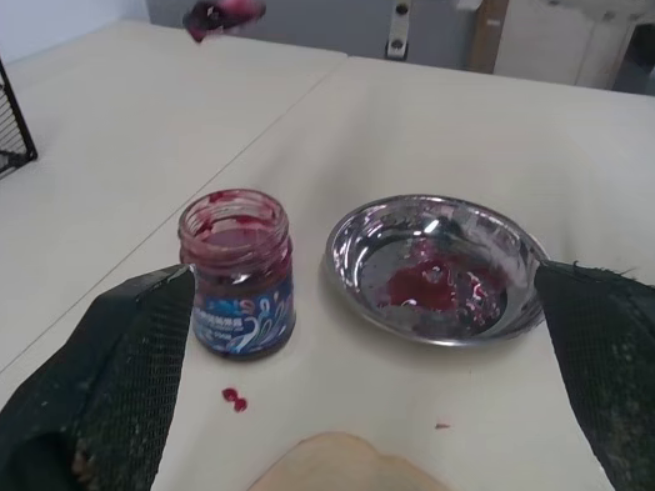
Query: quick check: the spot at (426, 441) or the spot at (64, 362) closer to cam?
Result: The spot at (64, 362), I think.
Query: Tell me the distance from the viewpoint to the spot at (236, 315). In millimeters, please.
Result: 241 millimetres.
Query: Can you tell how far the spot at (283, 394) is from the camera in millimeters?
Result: It's 254 millimetres away.
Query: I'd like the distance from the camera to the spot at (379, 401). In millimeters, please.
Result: It's roughly 252 millimetres from the lens.
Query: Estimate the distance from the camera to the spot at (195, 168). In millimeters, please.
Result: I'd say 425 millimetres.
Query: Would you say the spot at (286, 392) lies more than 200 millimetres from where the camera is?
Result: Yes.
